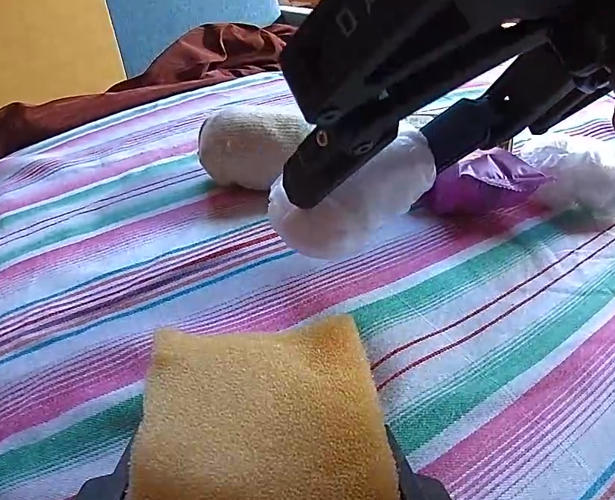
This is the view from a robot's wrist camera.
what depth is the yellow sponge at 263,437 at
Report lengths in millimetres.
90 mm
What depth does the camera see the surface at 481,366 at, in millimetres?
144 mm
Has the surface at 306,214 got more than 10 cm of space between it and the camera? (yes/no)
yes
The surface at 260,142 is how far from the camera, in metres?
0.223 m
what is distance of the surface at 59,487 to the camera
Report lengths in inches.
4.2 in
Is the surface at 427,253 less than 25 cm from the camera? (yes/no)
yes
